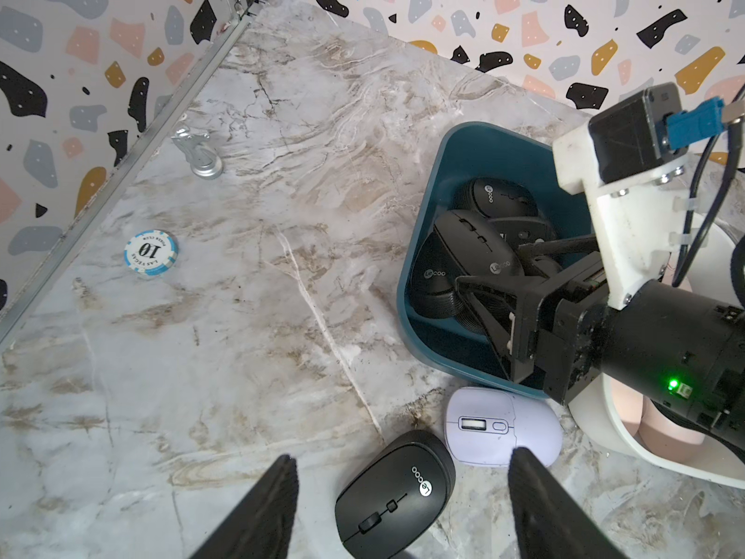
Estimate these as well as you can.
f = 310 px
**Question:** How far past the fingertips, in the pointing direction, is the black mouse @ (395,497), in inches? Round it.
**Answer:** Approximately 3 in

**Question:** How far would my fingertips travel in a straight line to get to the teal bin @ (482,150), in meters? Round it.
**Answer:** Approximately 0.32 m

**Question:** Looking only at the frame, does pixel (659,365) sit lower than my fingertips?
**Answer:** No

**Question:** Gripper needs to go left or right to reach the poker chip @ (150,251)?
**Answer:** Left

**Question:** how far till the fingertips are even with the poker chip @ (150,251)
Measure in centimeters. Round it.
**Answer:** Approximately 20 cm

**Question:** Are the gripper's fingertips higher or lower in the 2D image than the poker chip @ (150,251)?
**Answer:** Lower

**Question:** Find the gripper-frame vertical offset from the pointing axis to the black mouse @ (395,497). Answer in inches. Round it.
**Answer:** 6 in down

